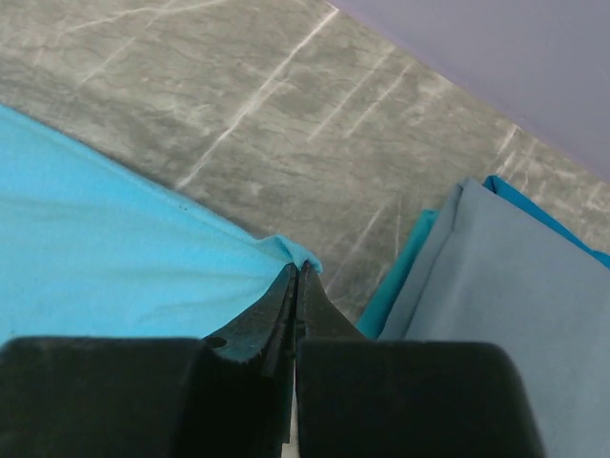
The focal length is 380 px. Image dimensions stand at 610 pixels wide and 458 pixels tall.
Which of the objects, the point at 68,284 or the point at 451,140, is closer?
the point at 68,284

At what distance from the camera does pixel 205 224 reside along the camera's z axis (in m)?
0.218

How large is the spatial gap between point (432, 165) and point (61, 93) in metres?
0.238

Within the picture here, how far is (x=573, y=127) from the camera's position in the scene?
10.83 inches

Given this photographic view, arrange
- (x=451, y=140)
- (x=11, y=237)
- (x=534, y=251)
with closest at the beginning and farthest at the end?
(x=11, y=237) < (x=534, y=251) < (x=451, y=140)

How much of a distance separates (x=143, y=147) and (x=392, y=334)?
185 millimetres

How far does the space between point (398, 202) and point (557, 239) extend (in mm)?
99

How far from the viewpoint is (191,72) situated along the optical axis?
8.86 inches

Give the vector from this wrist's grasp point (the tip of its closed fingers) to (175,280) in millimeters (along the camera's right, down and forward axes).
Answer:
(-74, 12, 67)

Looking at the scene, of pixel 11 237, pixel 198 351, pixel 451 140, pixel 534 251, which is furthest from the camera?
pixel 451 140

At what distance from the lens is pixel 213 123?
230 millimetres

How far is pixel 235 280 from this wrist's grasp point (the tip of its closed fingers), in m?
0.083

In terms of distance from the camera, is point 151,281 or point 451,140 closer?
point 151,281

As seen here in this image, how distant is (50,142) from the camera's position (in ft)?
0.669

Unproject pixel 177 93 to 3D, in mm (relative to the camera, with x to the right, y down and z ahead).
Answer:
(-81, -80, 224)

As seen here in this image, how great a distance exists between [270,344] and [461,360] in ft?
0.155

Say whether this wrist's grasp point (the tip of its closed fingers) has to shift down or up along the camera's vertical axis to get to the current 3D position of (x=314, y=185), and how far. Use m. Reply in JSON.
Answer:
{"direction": "up", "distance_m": 0.046}

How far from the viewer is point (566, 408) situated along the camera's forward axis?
0.209 meters

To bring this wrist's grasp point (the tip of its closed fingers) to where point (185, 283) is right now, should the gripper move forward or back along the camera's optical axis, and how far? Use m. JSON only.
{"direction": "forward", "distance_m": 0.068}

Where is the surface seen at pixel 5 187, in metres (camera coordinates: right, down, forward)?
(-0.163, -0.021, 0.197)

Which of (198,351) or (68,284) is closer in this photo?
(198,351)

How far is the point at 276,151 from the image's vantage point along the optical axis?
0.790 feet

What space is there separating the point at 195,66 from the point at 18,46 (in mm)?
92

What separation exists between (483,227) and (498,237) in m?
0.011

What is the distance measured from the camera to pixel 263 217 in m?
0.240

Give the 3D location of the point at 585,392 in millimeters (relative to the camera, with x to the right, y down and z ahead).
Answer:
(157, 95, 213)

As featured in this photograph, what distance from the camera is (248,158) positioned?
0.236 meters
